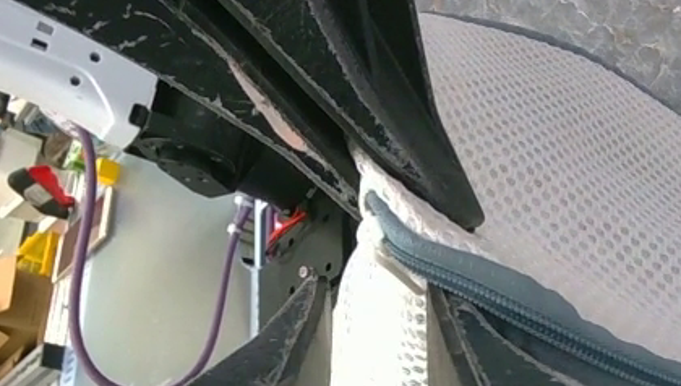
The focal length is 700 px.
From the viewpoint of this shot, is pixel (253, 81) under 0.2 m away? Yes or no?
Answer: Yes
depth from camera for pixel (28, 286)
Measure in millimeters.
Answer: Roughly 2954 mm
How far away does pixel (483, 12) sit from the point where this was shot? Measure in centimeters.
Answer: Roughly 46.2 cm
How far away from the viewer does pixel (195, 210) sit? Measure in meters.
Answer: Roughly 0.693 m
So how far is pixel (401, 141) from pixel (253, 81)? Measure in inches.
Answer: Roughly 1.2 in
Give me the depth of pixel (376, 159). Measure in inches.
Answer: Roughly 5.7 in
